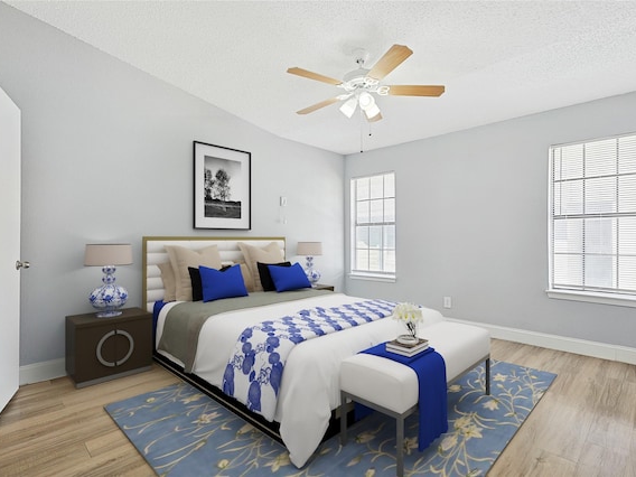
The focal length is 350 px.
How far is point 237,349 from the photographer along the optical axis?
2.45 m

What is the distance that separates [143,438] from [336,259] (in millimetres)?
4075

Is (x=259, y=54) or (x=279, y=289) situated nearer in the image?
(x=259, y=54)

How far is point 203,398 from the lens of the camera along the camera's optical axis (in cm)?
275

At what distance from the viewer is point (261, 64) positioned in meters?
3.32

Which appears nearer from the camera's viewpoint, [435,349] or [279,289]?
[435,349]

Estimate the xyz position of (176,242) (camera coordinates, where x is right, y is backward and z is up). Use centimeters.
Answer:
(-156, -395, -4)

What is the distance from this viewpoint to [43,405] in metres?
2.68

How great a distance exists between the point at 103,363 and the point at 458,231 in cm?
416

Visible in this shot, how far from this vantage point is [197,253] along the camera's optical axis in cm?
390

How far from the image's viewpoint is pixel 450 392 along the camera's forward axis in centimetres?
279

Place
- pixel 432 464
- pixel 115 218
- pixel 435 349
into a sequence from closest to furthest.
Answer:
pixel 432 464
pixel 435 349
pixel 115 218

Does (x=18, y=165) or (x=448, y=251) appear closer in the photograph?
(x=18, y=165)

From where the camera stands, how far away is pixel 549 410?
8.25 ft

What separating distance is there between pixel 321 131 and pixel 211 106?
147 cm

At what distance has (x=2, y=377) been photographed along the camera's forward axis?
2.52 meters

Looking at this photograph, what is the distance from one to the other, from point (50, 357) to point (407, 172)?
463 centimetres

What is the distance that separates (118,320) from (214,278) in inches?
35.2

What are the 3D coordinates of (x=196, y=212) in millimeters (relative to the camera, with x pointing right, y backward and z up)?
(-1420, -4181, 308)

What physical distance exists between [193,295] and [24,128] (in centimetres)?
202

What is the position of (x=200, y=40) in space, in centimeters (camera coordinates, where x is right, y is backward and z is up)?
(-101, -309, 171)

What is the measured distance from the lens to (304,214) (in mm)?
5435

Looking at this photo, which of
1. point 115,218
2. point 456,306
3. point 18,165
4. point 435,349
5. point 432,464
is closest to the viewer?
point 432,464
